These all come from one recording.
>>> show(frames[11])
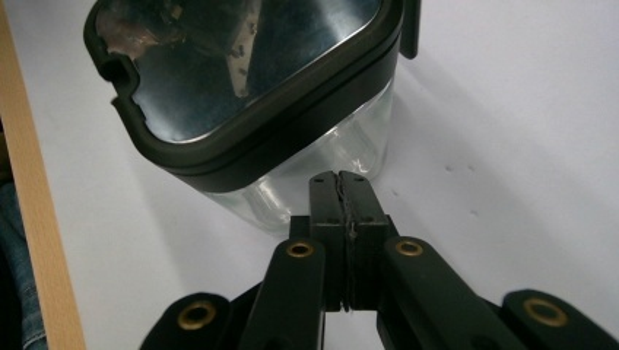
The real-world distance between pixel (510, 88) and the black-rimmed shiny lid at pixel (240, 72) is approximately 5.6 in.
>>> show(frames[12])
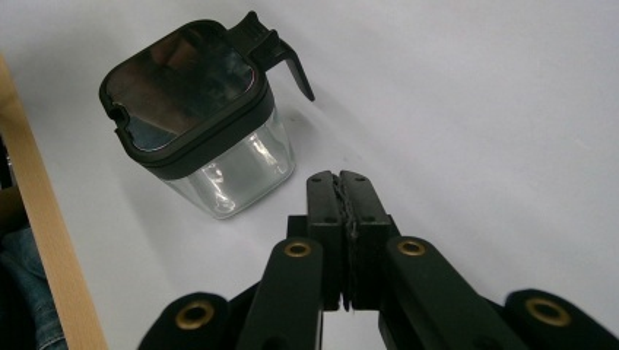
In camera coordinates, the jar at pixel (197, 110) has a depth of 5.6 in.
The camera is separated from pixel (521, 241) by 7.1 in.
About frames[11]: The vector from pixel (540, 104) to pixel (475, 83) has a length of 1.2 in.
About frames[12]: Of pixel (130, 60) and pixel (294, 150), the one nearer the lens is pixel (130, 60).
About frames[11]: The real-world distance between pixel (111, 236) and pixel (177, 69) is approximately 4.9 in.
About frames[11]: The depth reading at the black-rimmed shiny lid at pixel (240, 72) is 3.0 in.
